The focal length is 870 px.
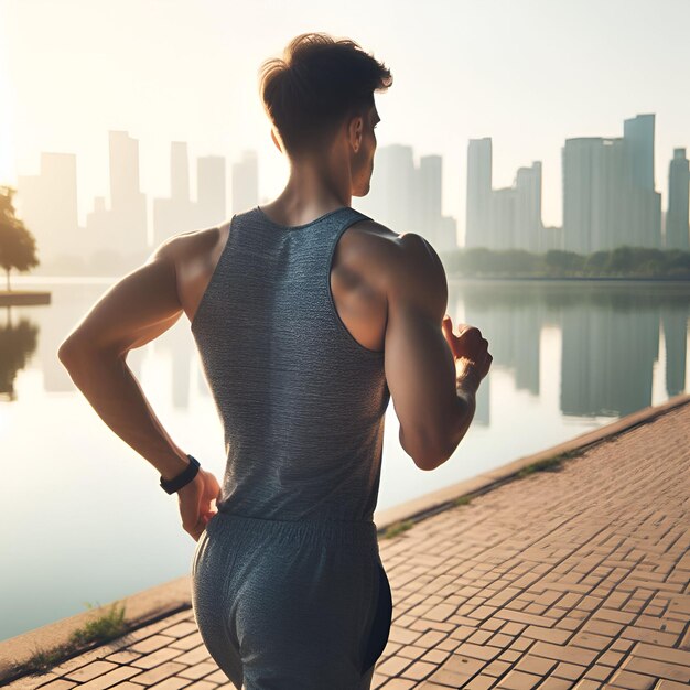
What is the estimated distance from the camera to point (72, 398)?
48.4ft

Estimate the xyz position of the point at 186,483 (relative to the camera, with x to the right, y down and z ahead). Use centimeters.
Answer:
(-31, 27, 168)

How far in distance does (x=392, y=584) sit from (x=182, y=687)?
1710 millimetres

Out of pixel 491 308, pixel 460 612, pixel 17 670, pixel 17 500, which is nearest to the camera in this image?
pixel 17 670

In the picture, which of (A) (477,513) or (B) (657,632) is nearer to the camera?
(B) (657,632)

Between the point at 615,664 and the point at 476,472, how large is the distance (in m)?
5.75

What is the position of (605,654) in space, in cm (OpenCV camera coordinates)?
(120, 142, 399)

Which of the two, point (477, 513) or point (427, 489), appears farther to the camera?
point (427, 489)

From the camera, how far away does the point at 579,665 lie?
387cm

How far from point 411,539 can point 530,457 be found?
321 cm

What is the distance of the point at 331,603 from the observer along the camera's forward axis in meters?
1.35

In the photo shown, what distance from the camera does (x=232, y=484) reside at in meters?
1.48

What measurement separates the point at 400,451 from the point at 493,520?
4200 millimetres

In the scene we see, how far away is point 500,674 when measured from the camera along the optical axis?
379 centimetres

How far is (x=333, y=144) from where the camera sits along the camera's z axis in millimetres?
1417

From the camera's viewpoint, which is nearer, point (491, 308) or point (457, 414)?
point (457, 414)

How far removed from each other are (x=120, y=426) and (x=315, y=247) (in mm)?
556

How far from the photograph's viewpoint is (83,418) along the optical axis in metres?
12.8

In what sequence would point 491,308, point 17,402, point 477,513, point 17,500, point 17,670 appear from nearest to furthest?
1. point 17,670
2. point 477,513
3. point 17,500
4. point 17,402
5. point 491,308

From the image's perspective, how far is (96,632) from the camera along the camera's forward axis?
13.8ft

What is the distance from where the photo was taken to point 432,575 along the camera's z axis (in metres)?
5.17

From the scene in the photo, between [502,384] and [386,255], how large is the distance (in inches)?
673

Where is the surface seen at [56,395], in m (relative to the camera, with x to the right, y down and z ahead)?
(-4.96, 0.86, 15.00)
